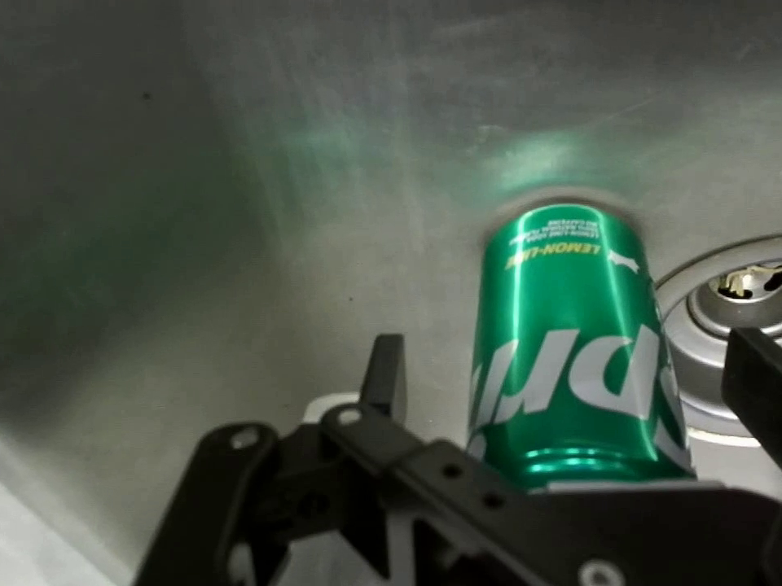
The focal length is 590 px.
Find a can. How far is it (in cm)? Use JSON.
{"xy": [557, 298], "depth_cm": 16.2}
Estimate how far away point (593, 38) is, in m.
0.160
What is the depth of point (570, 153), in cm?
18.4
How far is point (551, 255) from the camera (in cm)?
17.5
